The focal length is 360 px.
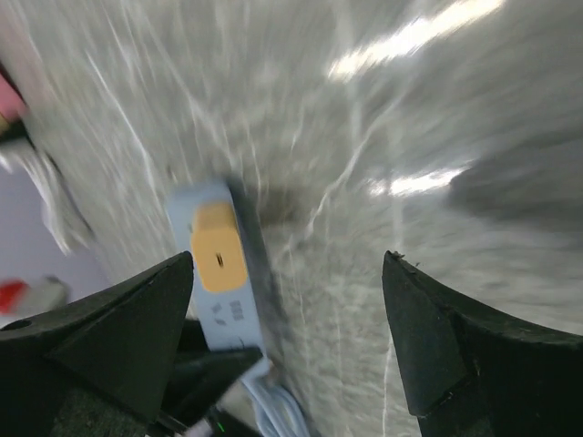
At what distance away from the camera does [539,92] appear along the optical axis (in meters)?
0.115

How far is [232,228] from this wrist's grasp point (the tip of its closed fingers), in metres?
0.065

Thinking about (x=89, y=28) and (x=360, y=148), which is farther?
(x=89, y=28)

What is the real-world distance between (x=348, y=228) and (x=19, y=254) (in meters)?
0.730

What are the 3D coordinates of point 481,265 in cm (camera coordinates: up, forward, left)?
(-2.2, 16.0, -8.2)

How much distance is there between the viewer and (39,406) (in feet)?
0.217

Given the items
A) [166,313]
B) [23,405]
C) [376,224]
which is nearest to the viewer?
[23,405]

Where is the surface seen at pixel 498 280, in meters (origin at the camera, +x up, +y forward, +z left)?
(-0.028, 0.158, -0.089)

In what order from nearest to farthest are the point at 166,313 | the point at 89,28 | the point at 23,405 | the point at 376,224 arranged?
1. the point at 23,405
2. the point at 166,313
3. the point at 376,224
4. the point at 89,28

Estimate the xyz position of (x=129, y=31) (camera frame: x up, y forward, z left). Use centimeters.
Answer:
(13.1, 24.9, 11.9)

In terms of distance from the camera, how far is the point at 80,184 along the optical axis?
515 mm

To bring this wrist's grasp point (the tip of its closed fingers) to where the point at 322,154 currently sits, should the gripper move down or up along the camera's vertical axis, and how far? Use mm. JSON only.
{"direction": "up", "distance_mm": 51}

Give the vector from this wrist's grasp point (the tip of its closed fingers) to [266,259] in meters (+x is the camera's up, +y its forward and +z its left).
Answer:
(-0.014, 0.129, 0.020)

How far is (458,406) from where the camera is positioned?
7.5 cm

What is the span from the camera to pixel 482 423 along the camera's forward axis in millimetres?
70

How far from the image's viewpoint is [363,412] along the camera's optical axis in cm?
29.8

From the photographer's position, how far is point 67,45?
0.322 meters

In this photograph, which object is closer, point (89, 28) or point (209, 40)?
point (209, 40)

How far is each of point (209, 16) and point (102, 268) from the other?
654 mm

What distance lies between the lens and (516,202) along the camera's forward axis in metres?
0.137

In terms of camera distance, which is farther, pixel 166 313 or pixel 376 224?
pixel 376 224

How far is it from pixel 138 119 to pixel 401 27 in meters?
0.245

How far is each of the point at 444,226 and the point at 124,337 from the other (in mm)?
135

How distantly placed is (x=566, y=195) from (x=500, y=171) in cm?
2.3

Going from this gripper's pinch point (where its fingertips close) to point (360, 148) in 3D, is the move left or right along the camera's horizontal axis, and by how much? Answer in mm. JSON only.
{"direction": "right", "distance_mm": 35}

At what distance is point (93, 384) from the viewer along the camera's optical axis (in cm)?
8.0
